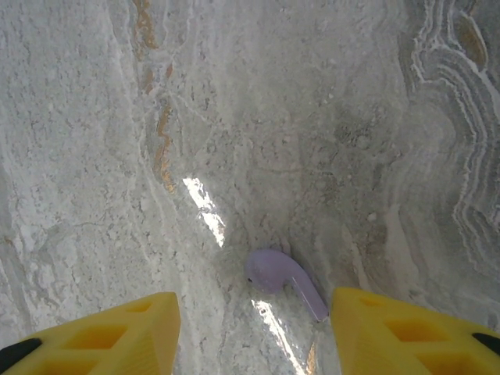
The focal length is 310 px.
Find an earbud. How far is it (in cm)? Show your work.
Location: (269, 269)
Opposite edges: (248, 259), (320, 297)
Apparent span = √((320 − 248)² + (297 − 259)²) = 81 px
True span ≈ 2.8 cm
Depth = focal length × true span ÷ apparent span = 310 × 2.8 ÷ 81 = 10.7 cm
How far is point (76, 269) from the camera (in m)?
0.14
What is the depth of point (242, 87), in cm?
10.6
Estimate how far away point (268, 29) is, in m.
0.10
